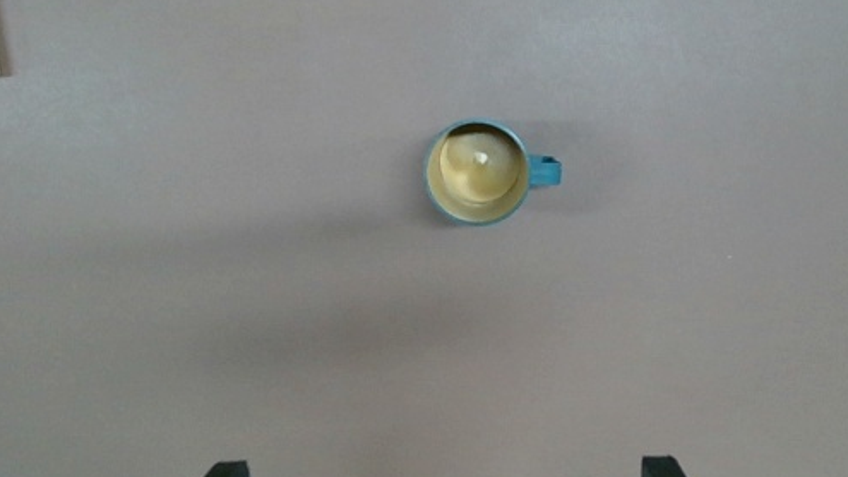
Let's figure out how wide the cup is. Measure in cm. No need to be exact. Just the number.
9
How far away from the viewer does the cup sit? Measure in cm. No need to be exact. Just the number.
59
